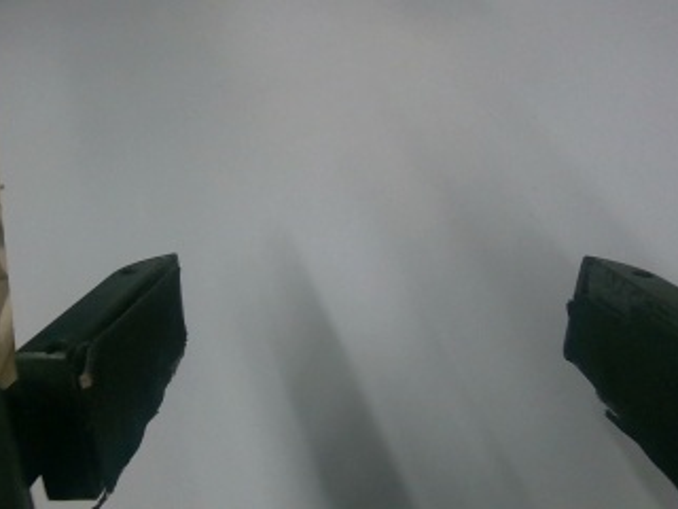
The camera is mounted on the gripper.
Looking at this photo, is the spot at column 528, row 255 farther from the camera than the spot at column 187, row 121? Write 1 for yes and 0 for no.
0

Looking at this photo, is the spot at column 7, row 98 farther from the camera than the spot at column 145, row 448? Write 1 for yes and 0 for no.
1

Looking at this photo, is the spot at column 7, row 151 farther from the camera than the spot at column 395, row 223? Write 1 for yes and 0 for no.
1

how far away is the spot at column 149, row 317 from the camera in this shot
7.7 cm

